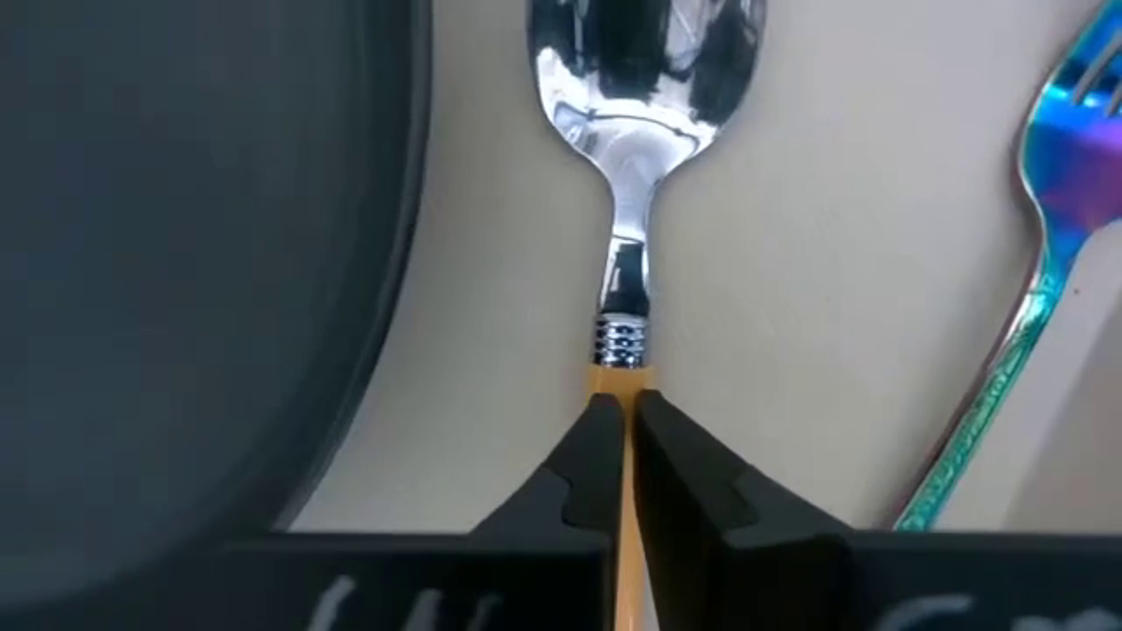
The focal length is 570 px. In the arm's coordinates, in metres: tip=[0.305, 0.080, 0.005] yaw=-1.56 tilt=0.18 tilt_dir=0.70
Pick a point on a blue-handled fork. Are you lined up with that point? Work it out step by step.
Blue-handled fork: at (1050, 281)
Spot straight below the gripper: (617, 390)
Error right in the picture ≈ 0.082 m
Error up in the picture ≈ 0.025 m
Picture right, in the arm's axes = (cos(yaw), sin(yaw)) = (cos(-1.56), sin(-1.56)) = (0.011, -1.000)
Picture up, in the arm's axes = (-sin(yaw), cos(yaw)) = (1.000, 0.011)
Move = error right × picture right + error up × picture up = 0.082 × (0.011, -1.000) + 0.025 × (1.000, 0.011) = (0.026, -0.082) m
Target = tip + move = (0.305, 0.080) + (0.026, -0.082) = (0.331, -0.002) m
Distance to move = √(0.026² + (-0.082)²) = 0.086 m
Lined up (within 0.02 m)? 0.086 ≥ 0.02, so no
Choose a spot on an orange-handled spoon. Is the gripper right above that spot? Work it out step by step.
Orange-handled spoon: at (640, 106)
Spot straight below the gripper: (617, 390)
Error right in the picture ≈ 0.003 m
Error up in the picture ≈ 0.058 m
Picture right, in the arm's axes = (cos(yaw), sin(yaw)) = (cos(-1.56), sin(-1.56)) = (0.011, -1.000)
Picture up, in the arm's axes = (-sin(yaw), cos(yaw)) = (1.000, 0.011)
Move = error right × picture right + error up × picture up = 0.003 × (0.011, -1.000) + 0.058 × (1.000, 0.011) = (0.058, -0.002) m
Target = tip + move = (0.305, 0.080) + (0.058, -0.002) = (0.363, 0.078) m
Distance to move = √(0.058² + (-0.002)²) = 0.058 m
Lined up (within 0.02 m)? 0.058 ≥ 0.02, so no
